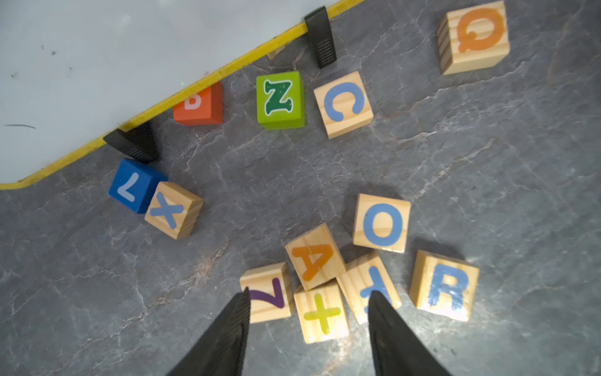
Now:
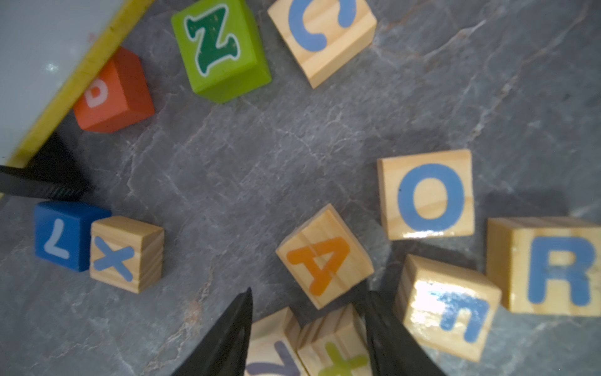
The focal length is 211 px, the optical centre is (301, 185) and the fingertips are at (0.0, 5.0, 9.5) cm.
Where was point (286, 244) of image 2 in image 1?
[292, 242]
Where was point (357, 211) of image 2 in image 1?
[338, 223]
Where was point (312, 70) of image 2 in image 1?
[331, 130]
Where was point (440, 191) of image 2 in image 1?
[389, 222]
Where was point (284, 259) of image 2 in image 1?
[289, 252]
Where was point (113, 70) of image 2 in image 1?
[209, 92]
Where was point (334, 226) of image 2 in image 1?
[325, 237]
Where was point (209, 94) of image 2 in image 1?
[265, 125]
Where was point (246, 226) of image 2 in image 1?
[262, 213]
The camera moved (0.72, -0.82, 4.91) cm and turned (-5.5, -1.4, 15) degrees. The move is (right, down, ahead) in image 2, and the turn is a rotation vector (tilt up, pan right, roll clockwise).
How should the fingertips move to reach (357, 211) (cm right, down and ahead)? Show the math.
Same point in image 1: (338, 223)
Lens distortion: small
Corrected for the turn = (338, 223) rotated by (5.5, 1.4, -15) degrees = (349, 191)
Disparity in y = 191 - 211 = -20 px
Pixels from centre = 191 - 185 = 6 px
Depth = (focal length × move down - pixels from centre × move ahead) / disparity = (211 × (-0.82) - 6 × 4.91) / (-20) = (-173.02 - 29.46) / (-20) = -202.48 / (-20) = 10.1 cm
Right of the camera = (x - centre x) × depth / focal length = (357 - 301) × 10.1 / 211 = 2.7 cm
Down from the camera = (y - centre y) × depth / focal length = (211 - 185) × 10.1 / 211 = 1.2 cm
Offset = (right, down, depth) - fingertips = (2.7, 1.2, 10.1) - (0.0, 5.0, 9.5) = (2.7, -3.8, 0.6) cm
Between the fingers? no
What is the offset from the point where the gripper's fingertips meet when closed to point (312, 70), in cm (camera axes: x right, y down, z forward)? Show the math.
Same point in image 1: (331, 130)
Lens distortion: small
Corrected for the turn = (331, 130) rotated by (5.5, 1.4, -15) degrees = (319, 101)
Disparity in y = 101 - 70 = 31 px
Pixels from centre = 101 - 185 = -84 px
Depth = (focal length × move down - pixels from centre × move ahead) / disparity = (211 × (-0.82) - (-84) × 4.91) / 31 = (-173.02 - (-412.44)) / 31 = 239.42 / 31 = 7.7 cm
Right of the camera ≈ 0.4 cm
Down from the camera ≈ -3.9 cm
Offset = (right, down, depth) - fingertips = (0.4, -3.9, 7.7) - (0.0, 5.0, 9.5) = (0.4, -8.9, -1.8) cm
Between the fingers? no
